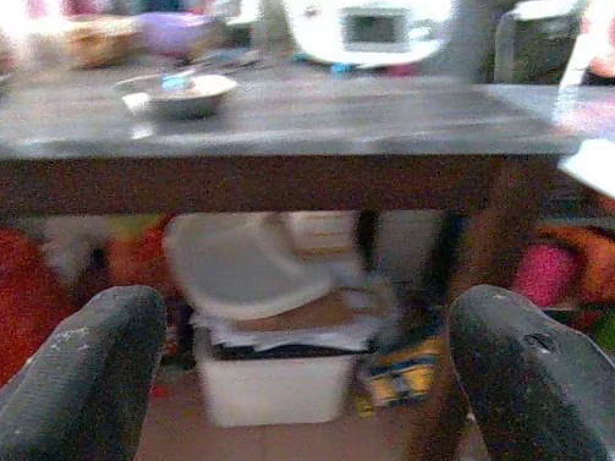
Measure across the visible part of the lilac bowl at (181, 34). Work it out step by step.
Real span ≈ 13.0 cm
Edges: (142, 34), (214, 34)
Apparent span = 214 - 142 = 72 px
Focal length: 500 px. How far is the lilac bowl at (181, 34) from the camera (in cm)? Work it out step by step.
Depth = focal length * real span / apparent span = 500 * 13.0 / 72 = 90.3 cm
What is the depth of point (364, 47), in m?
0.82
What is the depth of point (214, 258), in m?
1.07
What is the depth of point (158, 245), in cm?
108.2
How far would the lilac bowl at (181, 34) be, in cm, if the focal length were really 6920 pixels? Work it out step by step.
Depth = focal length * real span / apparent span = 6920 * 13.0 / 72 = 1249.4 cm
